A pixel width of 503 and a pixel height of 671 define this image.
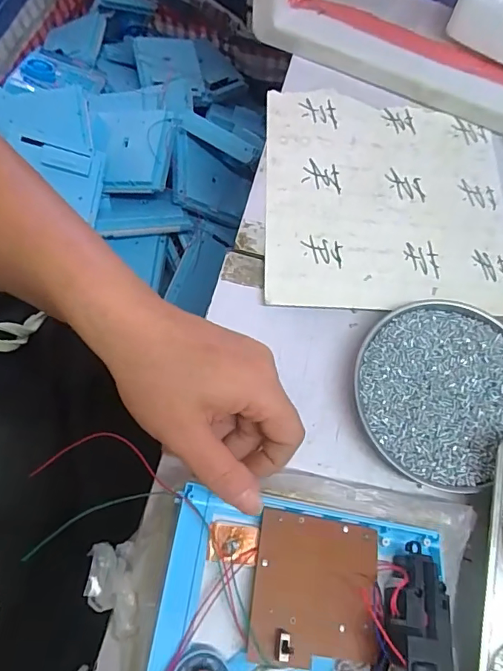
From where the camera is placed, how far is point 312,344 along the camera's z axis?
0.36 meters

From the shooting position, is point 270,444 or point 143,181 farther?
point 143,181

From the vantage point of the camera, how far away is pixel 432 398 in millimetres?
338

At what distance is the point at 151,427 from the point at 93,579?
0.316ft

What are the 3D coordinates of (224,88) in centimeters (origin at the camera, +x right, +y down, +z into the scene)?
(-5.7, -53.1, 101.4)

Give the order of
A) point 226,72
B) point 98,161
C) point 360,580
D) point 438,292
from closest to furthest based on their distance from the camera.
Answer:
point 360,580, point 438,292, point 98,161, point 226,72

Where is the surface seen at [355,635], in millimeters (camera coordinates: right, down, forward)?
(57, 162, 251)

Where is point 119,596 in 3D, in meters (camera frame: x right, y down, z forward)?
(-0.077, 0.152, 0.275)

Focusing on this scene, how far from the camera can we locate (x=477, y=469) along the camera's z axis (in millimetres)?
317

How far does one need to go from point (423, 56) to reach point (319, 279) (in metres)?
0.24

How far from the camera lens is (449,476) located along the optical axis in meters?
0.32

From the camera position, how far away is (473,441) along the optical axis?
1.067ft

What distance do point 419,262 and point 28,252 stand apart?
289 mm

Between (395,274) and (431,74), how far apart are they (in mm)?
205

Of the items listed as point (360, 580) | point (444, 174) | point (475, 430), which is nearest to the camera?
point (360, 580)

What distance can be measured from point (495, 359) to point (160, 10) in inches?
42.06

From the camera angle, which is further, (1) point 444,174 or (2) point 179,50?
(2) point 179,50

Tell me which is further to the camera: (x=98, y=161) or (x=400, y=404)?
(x=98, y=161)

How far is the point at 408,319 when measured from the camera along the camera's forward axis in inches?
13.79

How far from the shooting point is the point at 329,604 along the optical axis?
0.26 m

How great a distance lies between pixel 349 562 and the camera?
27.1 cm

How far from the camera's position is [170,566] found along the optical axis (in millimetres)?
252
